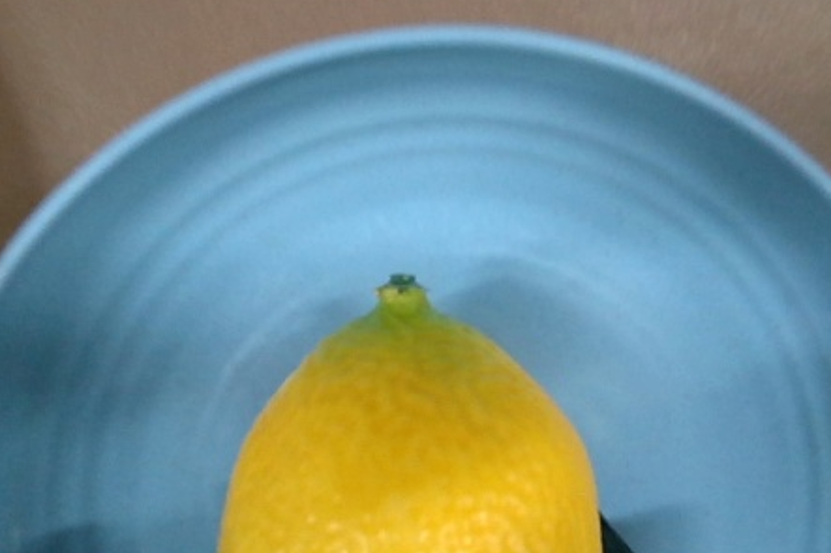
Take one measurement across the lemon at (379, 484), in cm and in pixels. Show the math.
Actual span ≈ 5.5 cm
Edge pixels: (231, 484), (593, 484)
Span in pixels = 593 - 231 = 362 px
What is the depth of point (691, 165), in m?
0.138
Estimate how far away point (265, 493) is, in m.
0.100
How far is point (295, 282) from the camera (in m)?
0.143
